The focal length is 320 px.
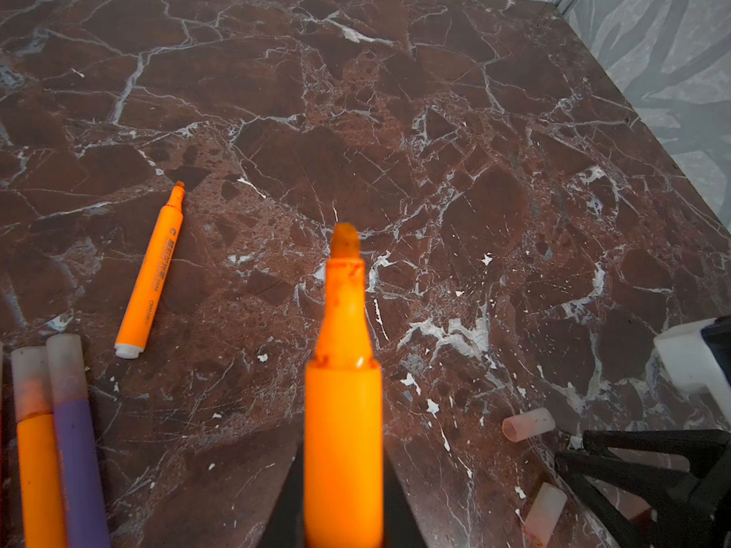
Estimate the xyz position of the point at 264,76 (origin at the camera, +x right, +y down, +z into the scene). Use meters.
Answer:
(-0.101, -0.183, 0.314)

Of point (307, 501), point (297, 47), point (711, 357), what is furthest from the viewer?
point (297, 47)

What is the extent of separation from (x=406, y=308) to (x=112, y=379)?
0.204 meters

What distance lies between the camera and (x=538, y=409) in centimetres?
26.1

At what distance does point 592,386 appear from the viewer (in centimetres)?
29.1

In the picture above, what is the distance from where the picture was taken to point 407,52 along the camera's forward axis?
15.84 inches

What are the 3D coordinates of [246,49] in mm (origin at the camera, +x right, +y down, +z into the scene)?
(-122, -213, 320)

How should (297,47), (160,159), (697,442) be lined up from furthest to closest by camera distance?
(297,47)
(160,159)
(697,442)

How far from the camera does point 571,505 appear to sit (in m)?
0.243

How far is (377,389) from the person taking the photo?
0.063 metres

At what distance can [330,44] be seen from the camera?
36.4cm

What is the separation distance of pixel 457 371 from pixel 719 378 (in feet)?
0.446

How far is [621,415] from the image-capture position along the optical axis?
0.951 feet

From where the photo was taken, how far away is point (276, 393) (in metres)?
0.207

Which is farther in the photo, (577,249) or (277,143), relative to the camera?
(577,249)

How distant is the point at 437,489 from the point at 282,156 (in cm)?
27.1

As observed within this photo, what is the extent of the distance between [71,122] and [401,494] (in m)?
0.324

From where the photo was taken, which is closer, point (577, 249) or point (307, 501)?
point (307, 501)

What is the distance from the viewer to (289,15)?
361 mm

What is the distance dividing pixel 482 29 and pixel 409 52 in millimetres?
159

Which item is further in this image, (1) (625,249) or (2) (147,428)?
(1) (625,249)

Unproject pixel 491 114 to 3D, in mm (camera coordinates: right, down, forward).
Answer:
(152, -182, 405)

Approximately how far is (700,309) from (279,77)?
51.1 centimetres
